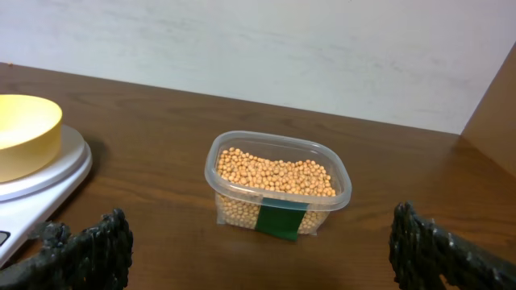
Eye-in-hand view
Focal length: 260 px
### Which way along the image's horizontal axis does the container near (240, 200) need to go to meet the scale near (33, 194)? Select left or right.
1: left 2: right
1

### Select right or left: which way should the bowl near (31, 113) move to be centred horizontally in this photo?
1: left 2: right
2

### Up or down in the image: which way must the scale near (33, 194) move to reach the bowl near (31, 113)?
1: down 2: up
2

